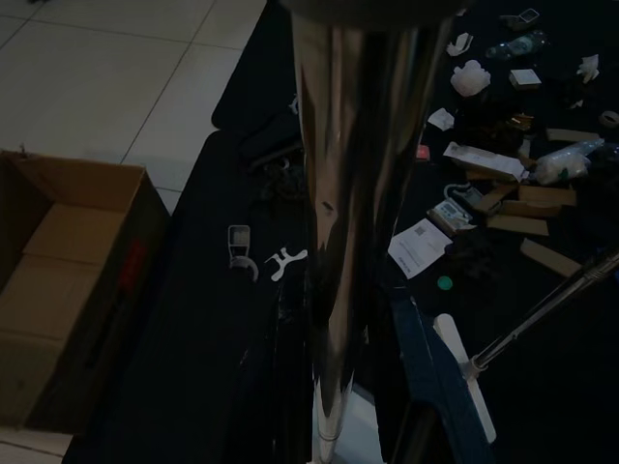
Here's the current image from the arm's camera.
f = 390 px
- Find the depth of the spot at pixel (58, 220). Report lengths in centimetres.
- Roughly 82.8 centimetres.
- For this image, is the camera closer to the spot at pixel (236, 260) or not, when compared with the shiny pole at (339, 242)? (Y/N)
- N.
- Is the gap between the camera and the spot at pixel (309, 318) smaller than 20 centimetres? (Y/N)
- Y.
